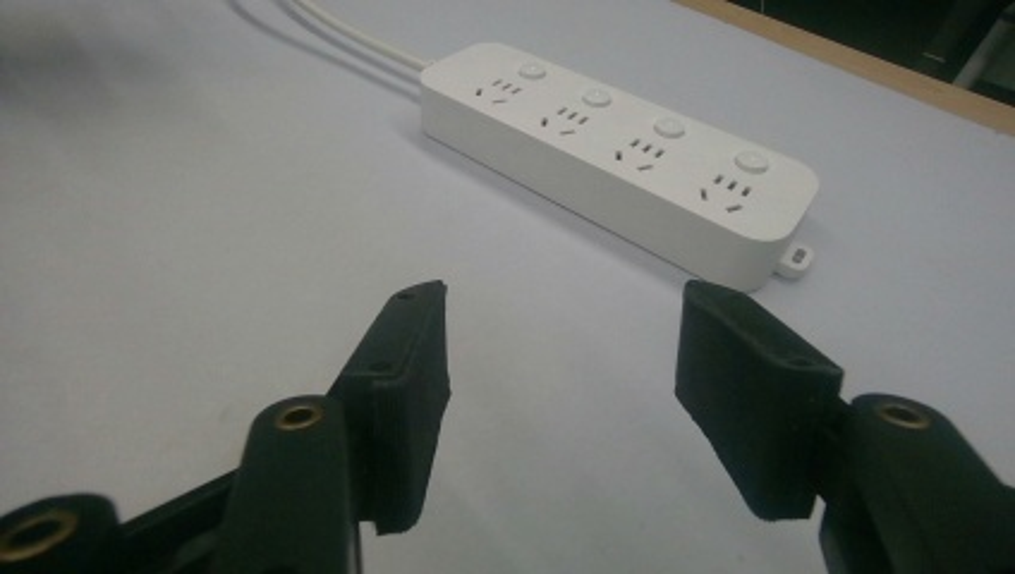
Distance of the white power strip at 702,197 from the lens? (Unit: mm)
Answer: It's about 219 millimeters away.
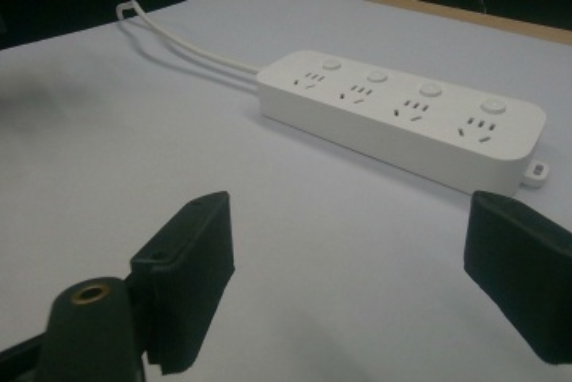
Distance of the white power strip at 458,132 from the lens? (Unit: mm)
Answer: It's about 199 millimeters away.
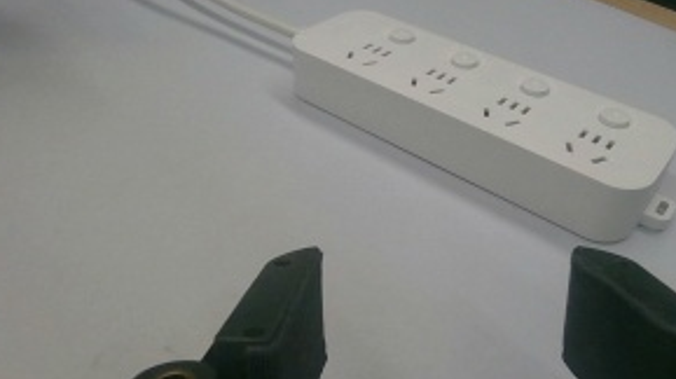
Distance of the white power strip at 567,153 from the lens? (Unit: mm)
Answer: It's about 216 millimeters away.
